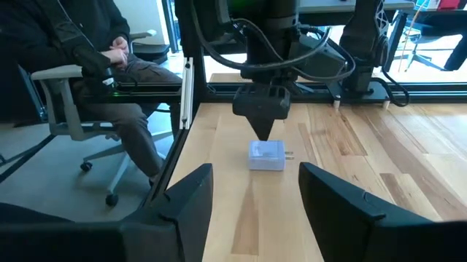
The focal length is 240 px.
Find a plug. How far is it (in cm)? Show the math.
Position in the image: (266, 153)
Opposite edges: (248, 155), (285, 155)
Size in the image = 285 - 248 = 37 px
True size ≈ 5.6 cm
Depth = focal length × true size / size in the image = 240 × 5.6 / 37 = 36.3 cm
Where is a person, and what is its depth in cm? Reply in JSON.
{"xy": [103, 30], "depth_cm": 119.3}
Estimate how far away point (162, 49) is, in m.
3.160
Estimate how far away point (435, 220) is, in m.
0.288
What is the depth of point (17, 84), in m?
2.034
